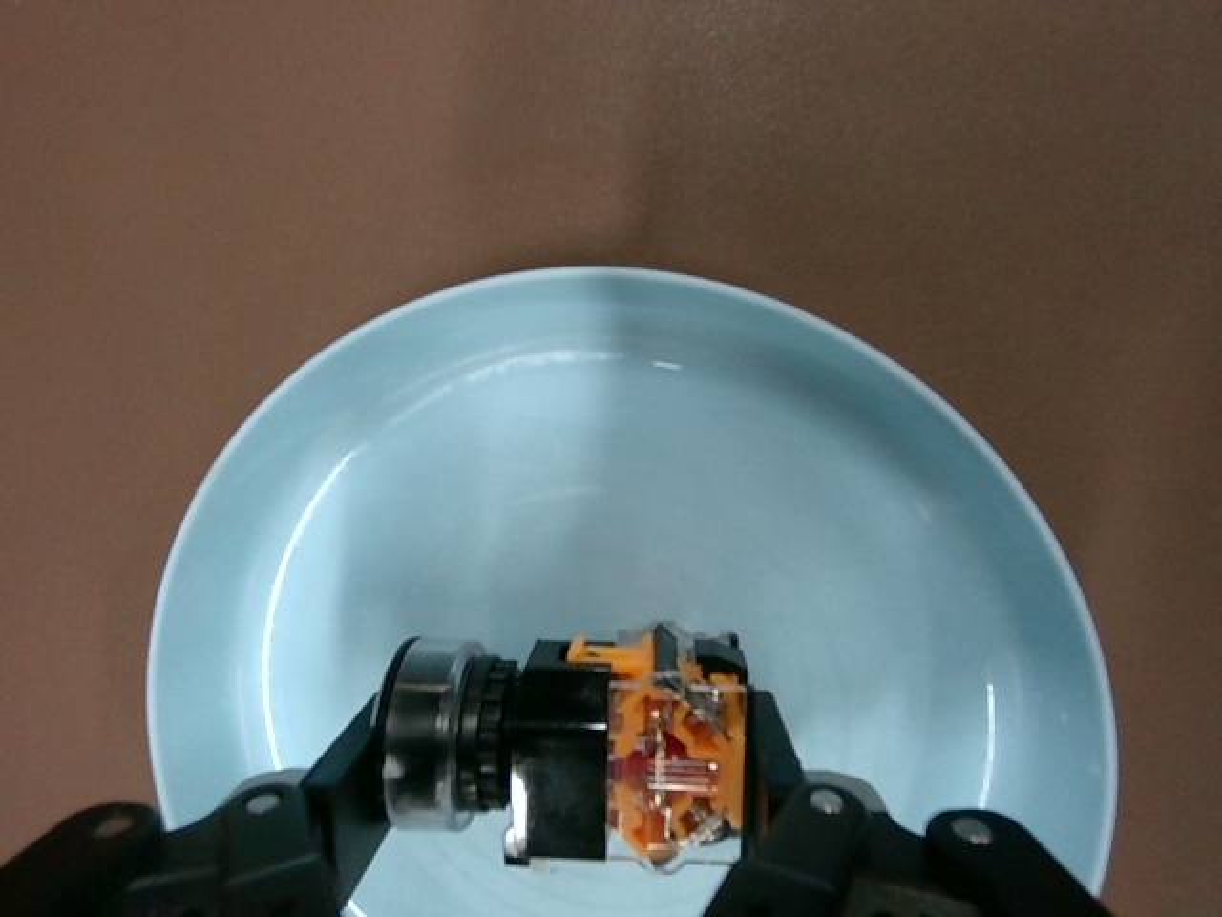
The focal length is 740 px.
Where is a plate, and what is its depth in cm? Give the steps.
Position in the image: (575, 449)
Edge pixels: (179, 531), (1080, 594)
Span in the image = sqrt((1080 - 179)^2 + (594 - 531)^2) = 903 px
Real span ≈ 17.7 cm
Distance from the camera = focal length * real span / span in the image = 740 * 17.7 / 903 = 14.5 cm
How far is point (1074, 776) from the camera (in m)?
0.138
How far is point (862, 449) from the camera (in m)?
0.143
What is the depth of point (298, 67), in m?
0.153
